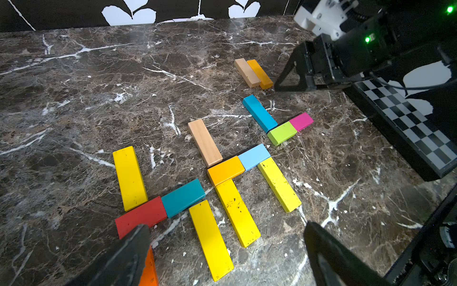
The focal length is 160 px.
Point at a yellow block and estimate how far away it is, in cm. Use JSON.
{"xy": [218, 259], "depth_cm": 21.1}
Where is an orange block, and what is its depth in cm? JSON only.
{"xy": [148, 275], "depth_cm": 19.1}
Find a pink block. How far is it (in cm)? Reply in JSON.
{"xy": [302, 121], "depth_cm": 36.4}
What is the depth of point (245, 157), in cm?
29.3
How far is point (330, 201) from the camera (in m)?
0.297
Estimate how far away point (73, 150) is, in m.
0.256
